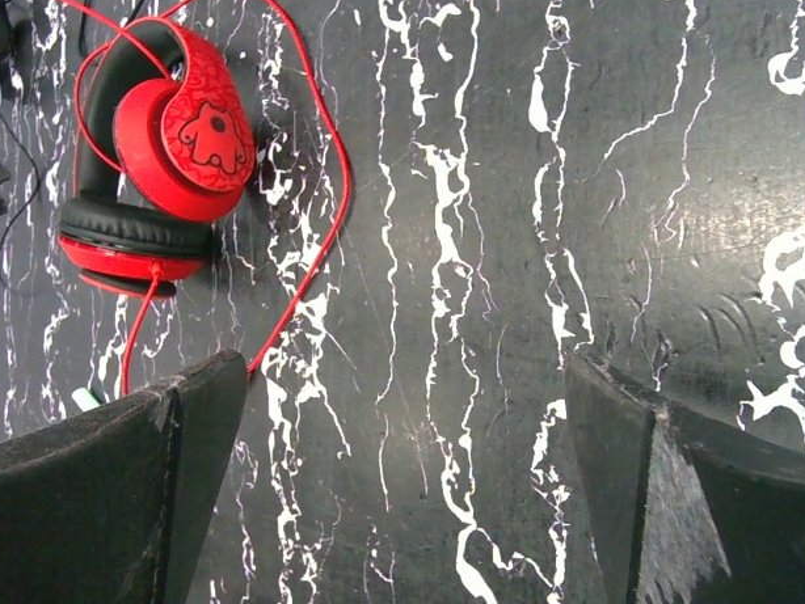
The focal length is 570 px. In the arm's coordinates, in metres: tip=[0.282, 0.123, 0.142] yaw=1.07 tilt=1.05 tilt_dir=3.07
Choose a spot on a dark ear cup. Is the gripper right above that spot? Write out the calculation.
Dark ear cup: pixel (122, 227)
Going straight down, the gripper lands at: (577, 342)
Gap right in the picture ≈ -0.245 m
Gap up in the picture ≈ 0.066 m
Picture right, in the arm's axes = (cos(yaw), sin(yaw)) = (cos(1.07), sin(1.07)) = (0.480, 0.877)
Picture up, in the arm's axes = (-sin(yaw), cos(yaw)) = (-0.877, 0.480)
Move = gap right × picture right + gap up × picture up = -0.245 × (0.480, 0.877) + 0.066 × (-0.877, 0.480) = (-0.175, -0.183) m
Target = tip + move = (0.282, 0.123) + (-0.175, -0.183) = (0.107, -0.060) m
Distance to move = √((-0.175)² + (-0.183)²) = 0.253 m
Lined up (within 0.02 m)? 0.253 ≥ 0.02, so no
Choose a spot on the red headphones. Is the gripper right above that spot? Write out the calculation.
Red headphones: pixel (165, 129)
Going straight down, the gripper lands at: (577, 342)
Gap right in the picture ≈ -0.207 m
Gap up in the picture ≈ 0.117 m
Picture right, in the arm's axes = (cos(yaw), sin(yaw)) = (cos(1.07), sin(1.07)) = (0.480, 0.877)
Picture up, in the arm's axes = (-sin(yaw), cos(yaw)) = (-0.877, 0.480)
Move = gap right × picture right + gap up × picture up = -0.207 × (0.480, 0.877) + 0.117 × (-0.877, 0.480) = (-0.202, -0.125) m
Target = tip + move = (0.282, 0.123) + (-0.202, -0.125) = (0.080, -0.002) m
Distance to move = √((-0.202)² + (-0.125)²) = 0.238 m
Lined up (within 0.02 m)? 0.238 ≥ 0.02, so no
